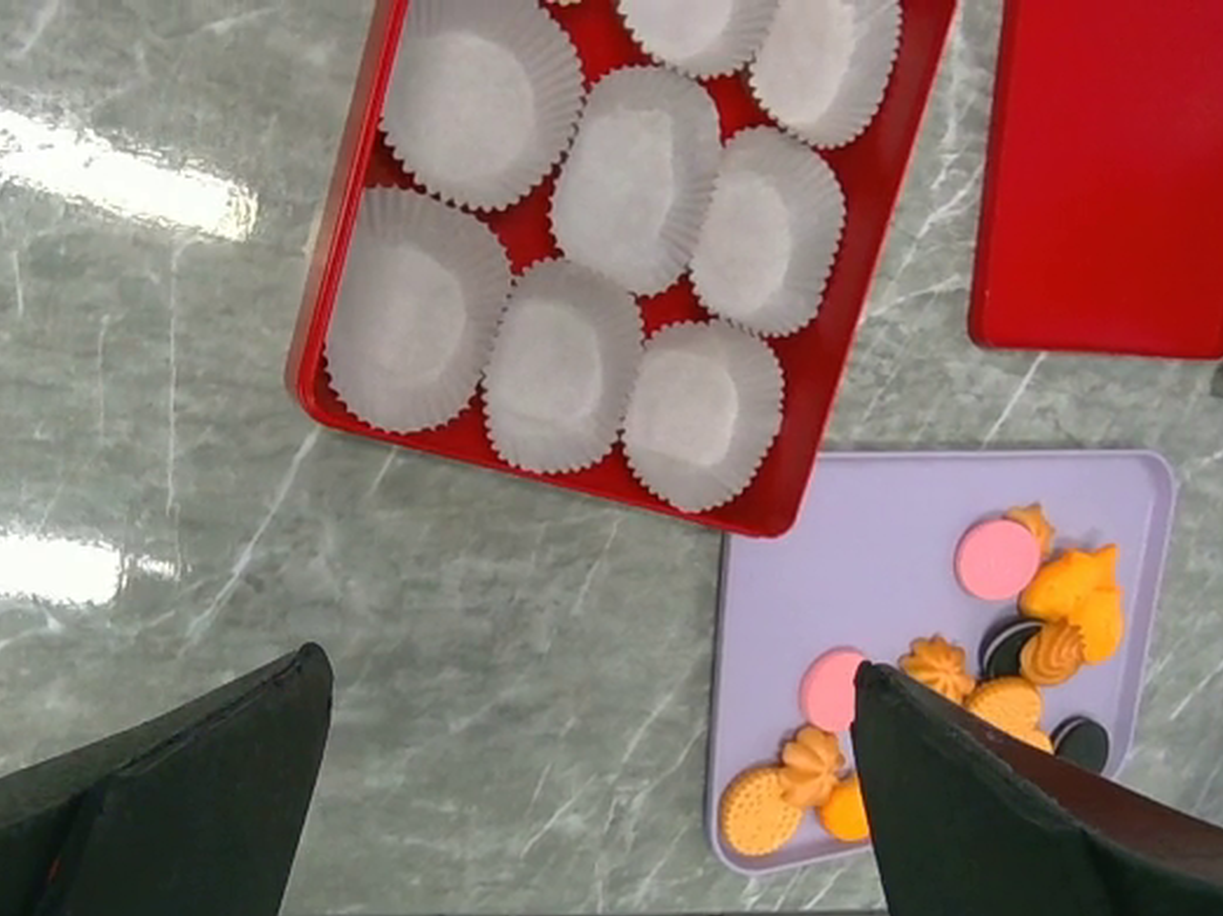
The red box @ (870, 165) reaches the pink cookie @ (999, 549) after moving, by the camera's directions, 0.099 m to the right, 0.158 m down and 0.112 m forward.
For the red box @ (870, 165) versus the small orange cookie @ (760, 821) in the camera frame, the vertical direction is up.
From the camera's view, relative to the small orange cookie @ (760, 821), the pink cookie @ (999, 549) is on the right.
